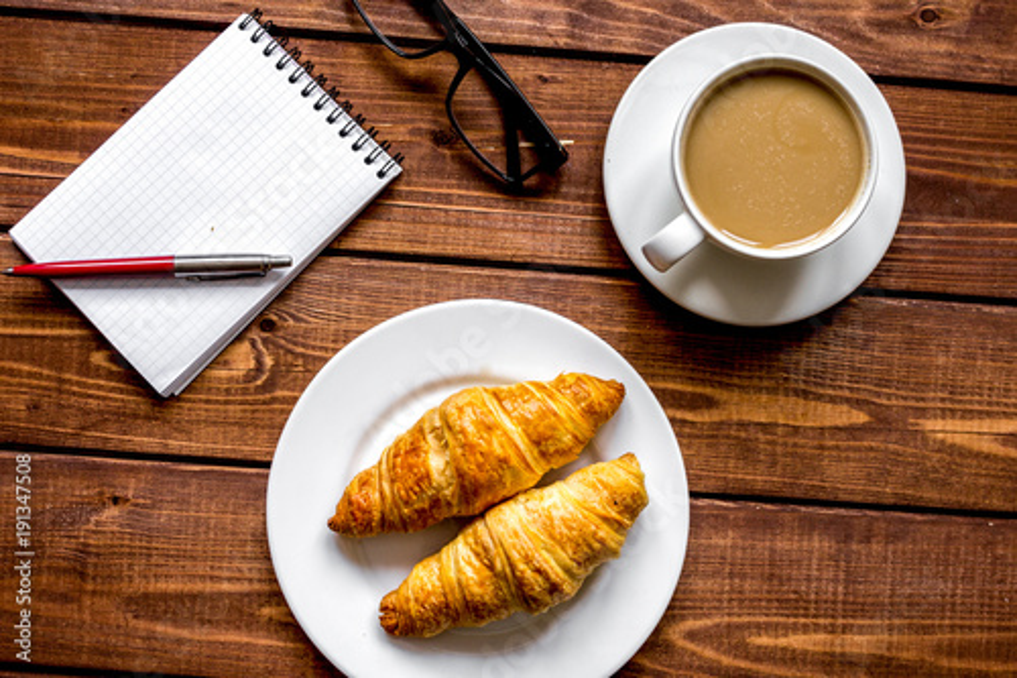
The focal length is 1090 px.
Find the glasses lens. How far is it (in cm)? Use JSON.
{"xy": [497, 127], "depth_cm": 52.3}
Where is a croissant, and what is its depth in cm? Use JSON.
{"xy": [476, 453], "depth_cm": 47.1}
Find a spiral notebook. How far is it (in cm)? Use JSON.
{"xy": [210, 198], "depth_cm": 51.1}
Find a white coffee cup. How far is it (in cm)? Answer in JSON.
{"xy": [702, 224], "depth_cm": 45.9}
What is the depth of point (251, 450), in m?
0.519
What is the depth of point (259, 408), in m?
0.518
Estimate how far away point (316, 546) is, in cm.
49.7
